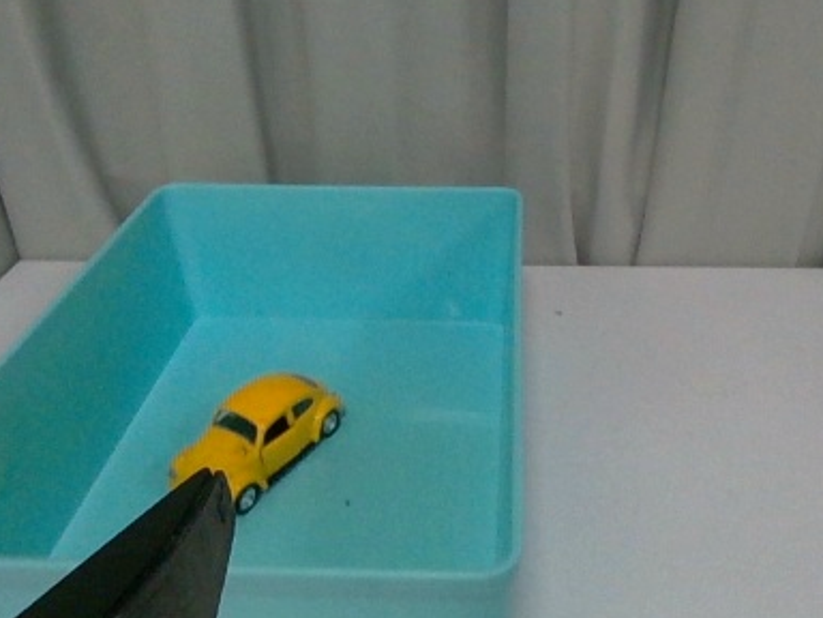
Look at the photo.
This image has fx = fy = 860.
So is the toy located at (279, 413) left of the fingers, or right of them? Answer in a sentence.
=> To reach the toy located at (279, 413), the hand has to go left.
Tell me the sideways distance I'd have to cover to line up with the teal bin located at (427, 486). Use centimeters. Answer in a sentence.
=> I need to move sideways to line up with the teal bin located at (427, 486), and the move is 3.9 cm to the left.
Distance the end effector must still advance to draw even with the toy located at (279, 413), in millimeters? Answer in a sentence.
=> Looking down the gripper's axis, the fingertips are behind the toy located at (279, 413) by 276 mm.
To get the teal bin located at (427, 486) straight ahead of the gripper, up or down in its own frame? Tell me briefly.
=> The gripper should go down.
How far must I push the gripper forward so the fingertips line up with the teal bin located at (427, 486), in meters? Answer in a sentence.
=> The fingertips would draw even with the teal bin located at (427, 486) after a forward move of 0.265 m.
